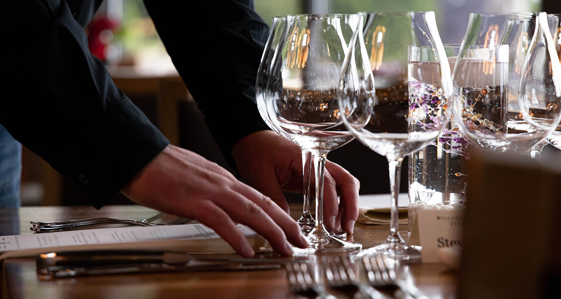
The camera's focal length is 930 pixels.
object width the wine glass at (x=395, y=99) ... 8.8cm
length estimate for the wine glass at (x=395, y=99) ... 20.8cm
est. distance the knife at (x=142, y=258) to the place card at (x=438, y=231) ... 25.4cm
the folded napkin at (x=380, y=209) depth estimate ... 104.0cm
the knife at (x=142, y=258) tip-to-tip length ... 22.1cm
